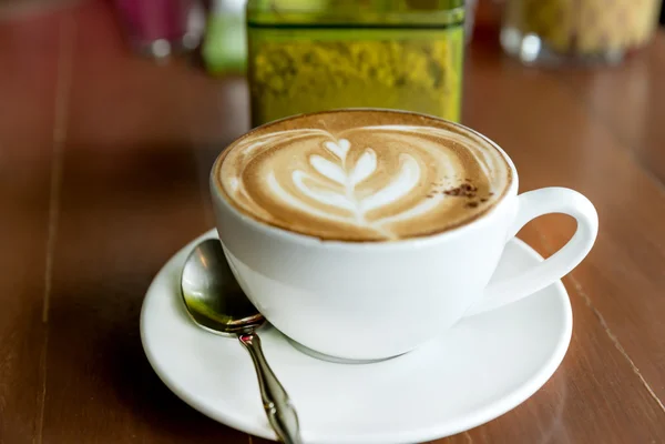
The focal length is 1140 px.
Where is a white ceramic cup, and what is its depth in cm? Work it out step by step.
Location: (394, 274)
Edges: (247, 291), (590, 248)
Size in pixels = √((590 − 247)² + (291 − 248)²) = 346 px
Real size ≈ 10.8 cm
Distance from the camera = focal length × real size / size in pixels = 1140 × 10.8 / 346 = 35.6 cm
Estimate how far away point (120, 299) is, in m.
0.44
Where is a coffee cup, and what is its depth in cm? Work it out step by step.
Location: (386, 242)
Edges: (216, 219), (592, 239)
Size in pixels = √((592 − 216)² + (239 − 219)²) = 377 px
Real size ≈ 12.0 cm
Distance from the camera = focal length × real size / size in pixels = 1140 × 12.0 / 377 = 36.3 cm
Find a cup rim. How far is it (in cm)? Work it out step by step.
Location: (364, 243)
Edges: (213, 197), (514, 194)
Size in pixels = √((514 − 213)² + (197 − 194)²) = 301 px
Real size ≈ 9.1 cm
Distance from the camera = focal length × real size / size in pixels = 1140 × 9.1 / 301 = 34.5 cm
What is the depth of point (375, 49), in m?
0.50
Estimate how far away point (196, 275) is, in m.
0.41
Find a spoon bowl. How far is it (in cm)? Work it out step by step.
Location: (216, 293)
Edges: (193, 250), (238, 332)
Size in pixels = √((238 − 193)² + (332 − 250)²) = 94 px
Real size ≈ 3.3 cm
Distance from the camera = focal length × real size / size in pixels = 1140 × 3.3 / 94 = 40.0 cm
